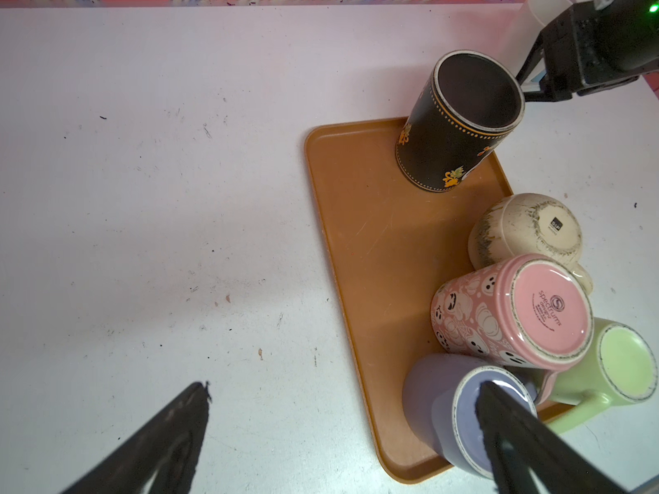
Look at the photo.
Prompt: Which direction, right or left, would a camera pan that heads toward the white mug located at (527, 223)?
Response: right

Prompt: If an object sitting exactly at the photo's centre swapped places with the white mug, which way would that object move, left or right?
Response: right

